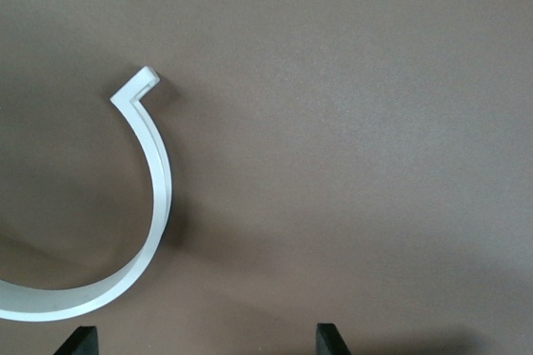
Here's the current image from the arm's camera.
- Is the tool tip left of the white curved strip at (x=153, y=180)? (Y/N)
= N.
- How far away does the white curved strip at (x=153, y=180) sit from the point where this was shot in cm?
= 20.5
- Based on the wrist camera, what up or down move of the end effector aligns it with the white curved strip at (x=153, y=180) in cm? Positive means up.
= +6.6
